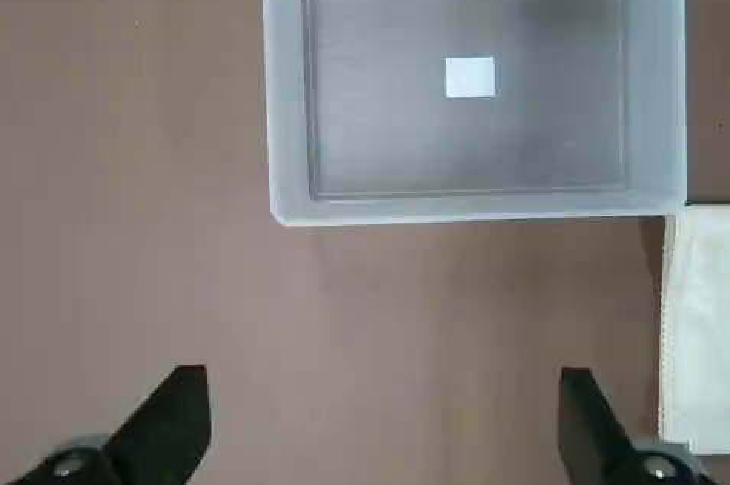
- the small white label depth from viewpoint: 559 mm
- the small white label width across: 46 mm
